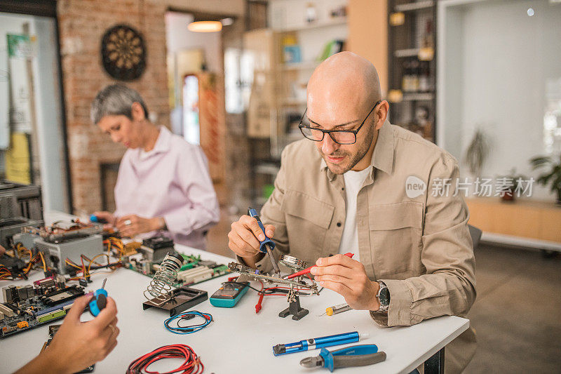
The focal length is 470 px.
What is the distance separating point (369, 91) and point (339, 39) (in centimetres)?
463

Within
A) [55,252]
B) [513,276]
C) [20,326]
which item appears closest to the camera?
[20,326]

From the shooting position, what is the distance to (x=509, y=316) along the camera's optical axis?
3279mm

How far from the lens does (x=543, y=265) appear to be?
14.1ft

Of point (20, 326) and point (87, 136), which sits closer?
point (20, 326)

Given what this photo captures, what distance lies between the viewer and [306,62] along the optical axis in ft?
20.5

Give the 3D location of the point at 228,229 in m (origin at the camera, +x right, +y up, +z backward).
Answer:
(-0.63, -0.52, -5.68)

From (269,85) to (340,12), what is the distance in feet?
4.45

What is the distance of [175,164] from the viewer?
8.78ft

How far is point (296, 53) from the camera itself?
647 cm

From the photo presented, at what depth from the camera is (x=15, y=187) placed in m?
2.15

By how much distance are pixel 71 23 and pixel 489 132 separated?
4.56 metres

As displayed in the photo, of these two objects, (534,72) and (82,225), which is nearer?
(82,225)

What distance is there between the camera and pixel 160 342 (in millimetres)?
1233

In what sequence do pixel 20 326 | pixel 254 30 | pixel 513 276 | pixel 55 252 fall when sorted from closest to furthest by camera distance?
pixel 20 326 < pixel 55 252 < pixel 513 276 < pixel 254 30

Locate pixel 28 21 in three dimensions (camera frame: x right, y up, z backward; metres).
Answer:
(-2.60, 1.71, -4.80)

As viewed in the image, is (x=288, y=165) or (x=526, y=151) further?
(x=526, y=151)

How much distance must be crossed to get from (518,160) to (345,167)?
3.90 m

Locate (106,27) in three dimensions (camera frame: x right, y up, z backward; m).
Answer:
(-1.93, 1.77, -5.17)

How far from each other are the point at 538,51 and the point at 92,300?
4.76 metres

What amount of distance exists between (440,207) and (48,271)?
1441mm

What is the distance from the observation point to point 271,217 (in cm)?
188

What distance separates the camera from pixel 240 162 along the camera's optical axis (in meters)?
7.04
